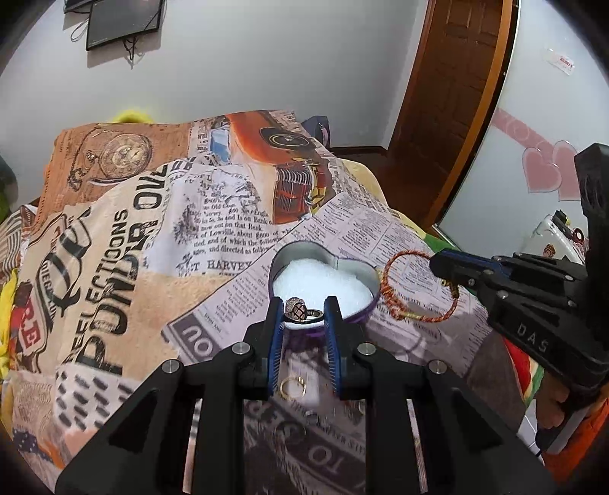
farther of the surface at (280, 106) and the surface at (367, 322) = the surface at (280, 106)
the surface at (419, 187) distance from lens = 174 cm
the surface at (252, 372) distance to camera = 7 cm
